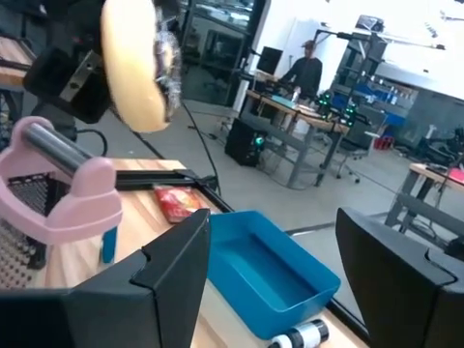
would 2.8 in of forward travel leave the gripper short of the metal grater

yes

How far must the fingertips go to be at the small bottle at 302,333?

approx. 16.6 in

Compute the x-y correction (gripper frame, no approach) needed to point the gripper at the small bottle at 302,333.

2.5 in right and 13.0 in down

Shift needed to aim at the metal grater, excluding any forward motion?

8.7 in left and 4.2 in down

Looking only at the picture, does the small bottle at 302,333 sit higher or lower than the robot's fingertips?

lower

